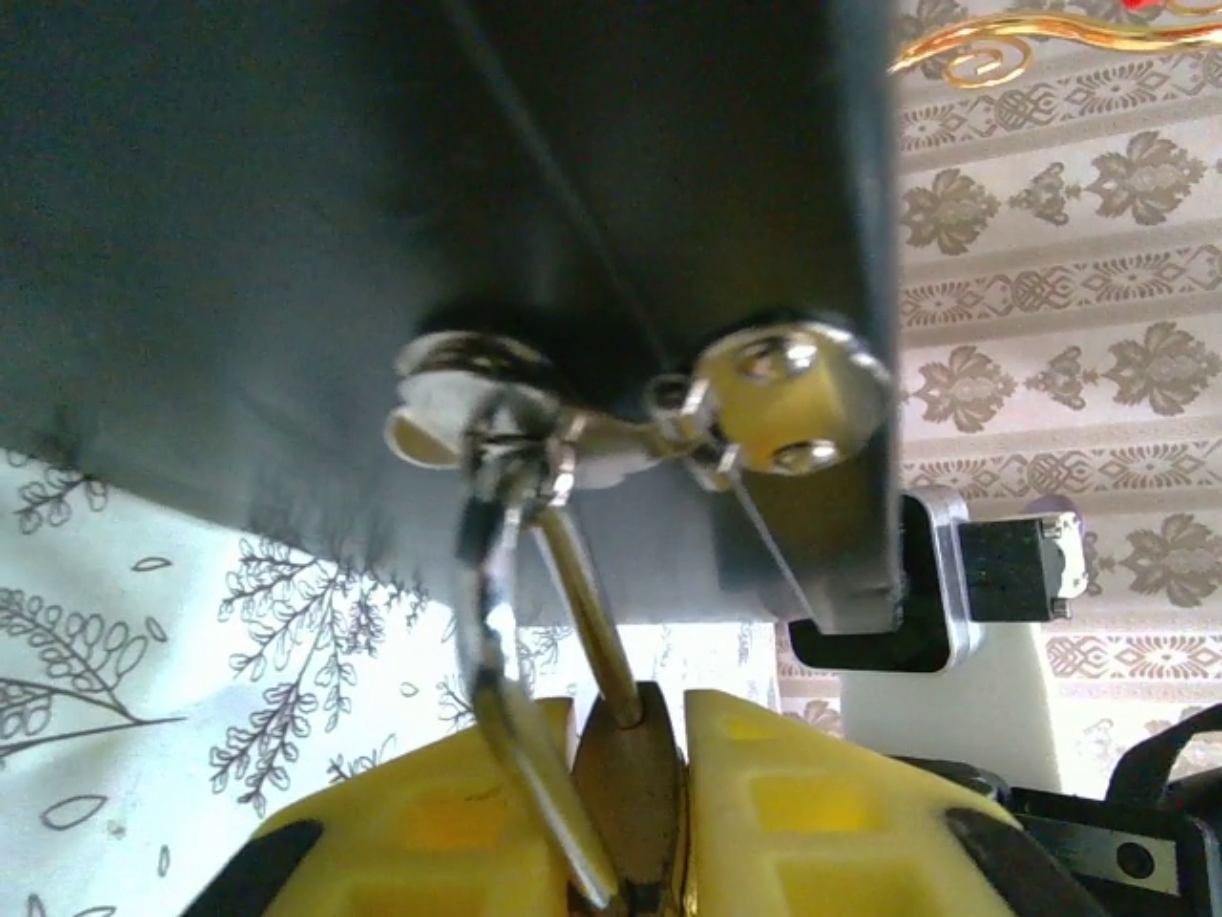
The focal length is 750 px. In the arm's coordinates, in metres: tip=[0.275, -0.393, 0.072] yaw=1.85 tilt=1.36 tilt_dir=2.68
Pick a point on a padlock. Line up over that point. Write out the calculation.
Padlock: at (631, 793)
Spot straight below the gripper: (291, 735)
Gap right in the picture ≈ -0.014 m (as if seen from straight overhead; perspective puts the point's pixel right of the landing spot)
Gap up in the picture ≈ -0.006 m
Picture right, in the arm's axes = (cos(yaw), sin(yaw)) = (cos(1.85), sin(1.85)) = (-0.276, 0.961)
Picture up, in the arm's axes = (-sin(yaw), cos(yaw)) = (-0.961, -0.276)
Move = gap right × picture right + gap up × picture up = -0.014 × (-0.276, 0.961) + (-0.006) × (-0.961, -0.276) = (0.010, -0.012) m
New position = tip + move = (0.275, -0.393) + (0.010, -0.012) = (0.285, -0.405) m
Distance to move = √(0.010² + (-0.012)²) = 0.016 m
Lined up already (within 0.02 m)? 0.016 < 0.02, so yes
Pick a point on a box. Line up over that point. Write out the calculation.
Box: at (382, 191)
Spot straight below the gripper: (291, 735)
Gap right in the picture ≈ -0.065 m (as if seen from straight overhead; perspective puts the point's pixel right of the landing spot)
Gap up in the picture ≈ 0.030 m
Picture right, in the arm's axes = (cos(yaw), sin(yaw)) = (cos(1.85), sin(1.85)) = (-0.276, 0.961)
Picture up, in the arm's axes = (-sin(yaw), cos(yaw)) = (-0.961, -0.276)
Move = gap right × picture right + gap up × picture up = -0.065 × (-0.276, 0.961) + 0.030 × (-0.961, -0.276) = (-0.011, -0.071) m
New position = tip + move = (0.275, -0.393) + (-0.011, -0.071) = (0.264, -0.464) m
Distance to move = √((-0.011)² + (-0.071)²) = 0.072 m
Lined up already (within 0.02 m)? 0.072 ≥ 0.02, so no
